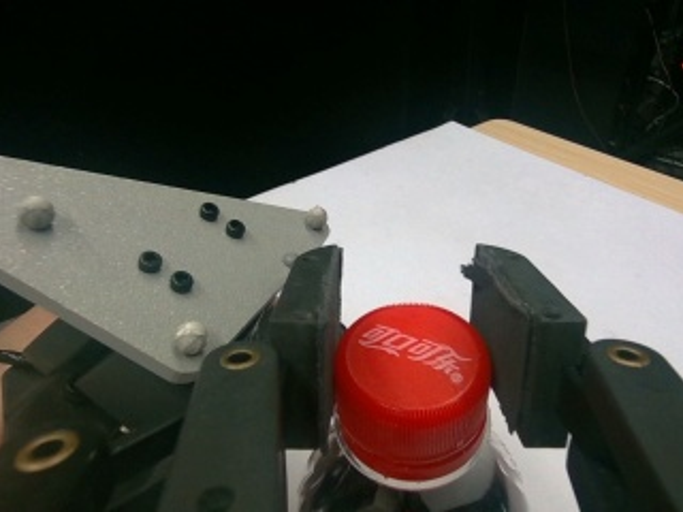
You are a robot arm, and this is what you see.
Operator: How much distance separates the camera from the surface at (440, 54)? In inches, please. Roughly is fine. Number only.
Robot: 61
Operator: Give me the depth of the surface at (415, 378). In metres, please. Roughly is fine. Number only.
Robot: 0.08
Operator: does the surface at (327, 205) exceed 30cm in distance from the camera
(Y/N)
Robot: Y
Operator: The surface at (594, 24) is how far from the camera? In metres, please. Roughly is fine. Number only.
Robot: 1.35
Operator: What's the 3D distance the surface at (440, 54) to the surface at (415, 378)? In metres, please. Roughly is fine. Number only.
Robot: 1.67
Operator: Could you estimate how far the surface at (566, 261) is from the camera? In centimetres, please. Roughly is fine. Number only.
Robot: 37
